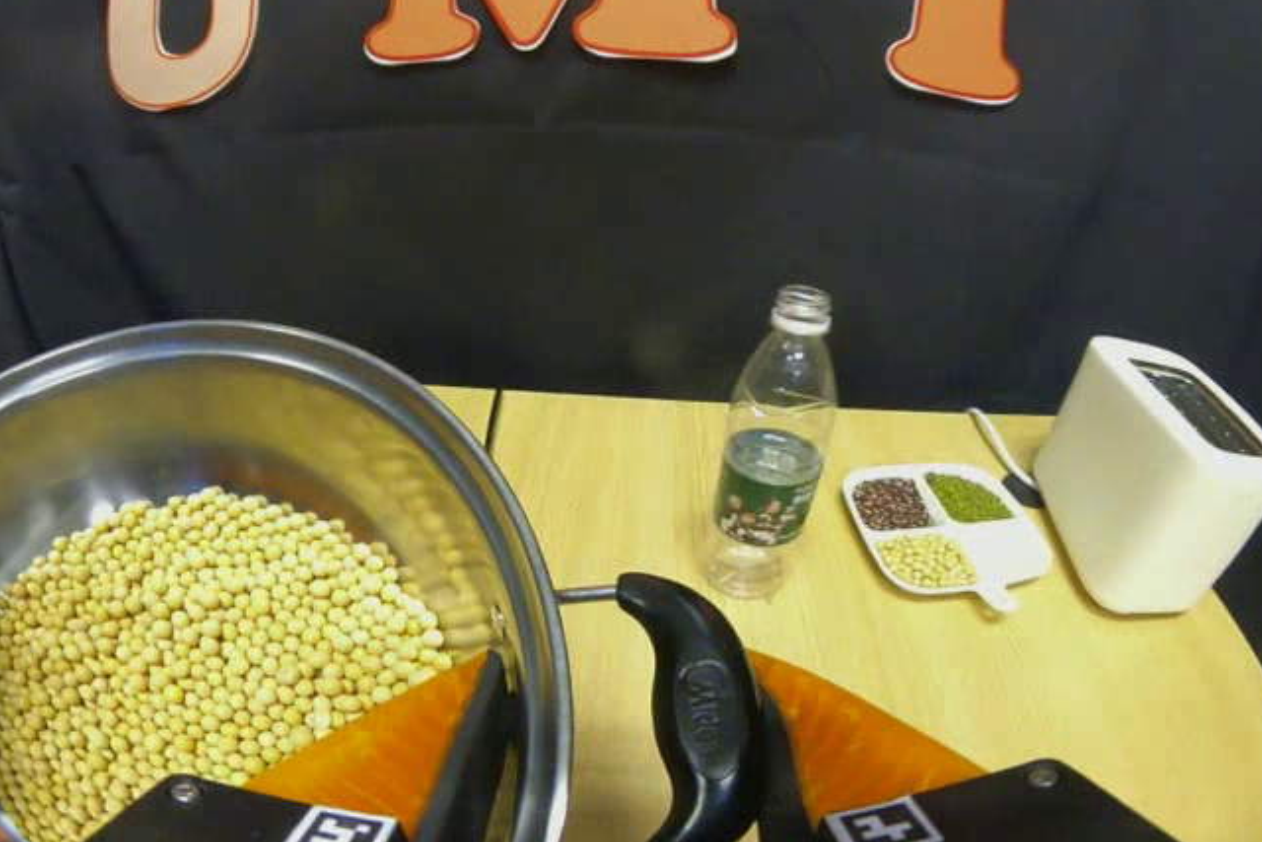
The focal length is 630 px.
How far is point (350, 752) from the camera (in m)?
0.087
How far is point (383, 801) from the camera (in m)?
0.073
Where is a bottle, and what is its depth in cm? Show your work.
Location: (777, 434)
Opposite edges: (725, 431), (823, 453)
Apparent size = √((823 − 725)² + (453 − 431)²) = 100 px
Physical size ≈ 5.7 cm
Depth = focal length × physical size / apparent size = 630 × 5.7 / 100 = 35.9 cm
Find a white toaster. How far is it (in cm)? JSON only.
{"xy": [1111, 470], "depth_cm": 35.9}
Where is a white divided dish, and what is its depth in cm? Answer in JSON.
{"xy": [1004, 543], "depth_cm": 40.7}
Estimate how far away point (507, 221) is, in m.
0.622
